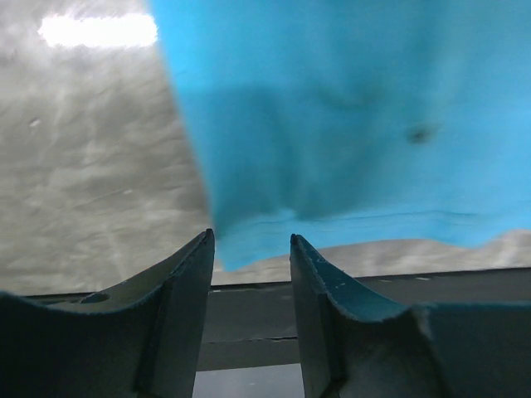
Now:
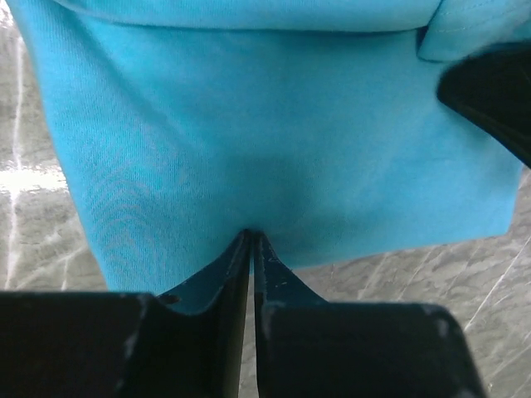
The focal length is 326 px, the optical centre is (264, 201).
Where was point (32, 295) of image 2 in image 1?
on the gripper
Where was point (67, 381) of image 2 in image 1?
on the gripper
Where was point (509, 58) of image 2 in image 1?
moved
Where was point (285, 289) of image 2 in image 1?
on the gripper
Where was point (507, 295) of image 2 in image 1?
out of view
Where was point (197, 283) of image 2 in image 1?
on the gripper
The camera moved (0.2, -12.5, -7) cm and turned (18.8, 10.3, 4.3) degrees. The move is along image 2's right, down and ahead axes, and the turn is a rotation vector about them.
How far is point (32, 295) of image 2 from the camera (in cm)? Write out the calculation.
Match in image 1: it moves with the camera, so can't triangulate
Depth by eye ≈ 3.4 cm
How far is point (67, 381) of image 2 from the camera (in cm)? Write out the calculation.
Match in image 1: it moves with the camera, so can't triangulate
Depth by eye ≈ 2.9 cm
